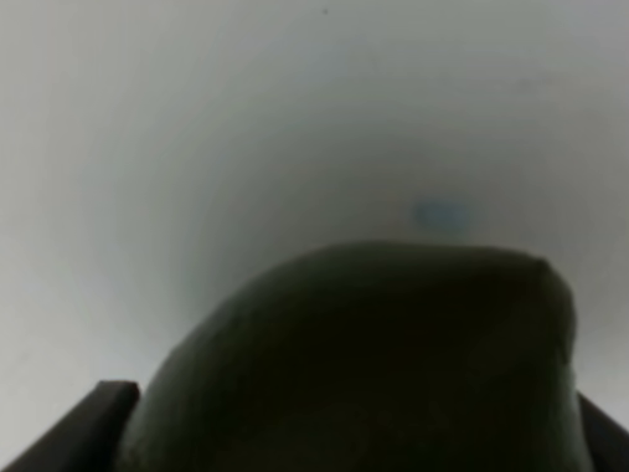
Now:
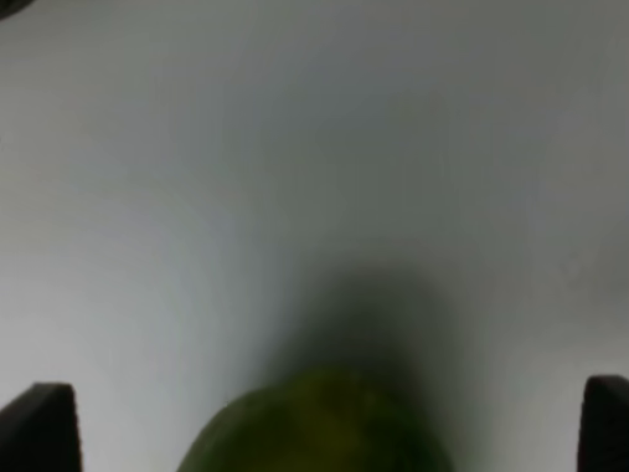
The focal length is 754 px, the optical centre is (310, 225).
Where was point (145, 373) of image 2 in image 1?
out of view
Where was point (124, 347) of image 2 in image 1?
out of view
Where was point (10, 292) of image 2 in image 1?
out of view
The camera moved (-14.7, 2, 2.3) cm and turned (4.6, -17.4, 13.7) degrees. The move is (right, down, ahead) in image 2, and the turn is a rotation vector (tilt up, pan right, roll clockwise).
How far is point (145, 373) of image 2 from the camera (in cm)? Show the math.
In image 1: out of view, so can't triangulate
Depth ≈ 17.6 cm
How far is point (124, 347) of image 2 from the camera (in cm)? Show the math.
In image 1: out of view, so can't triangulate
Depth ≈ 17.5 cm
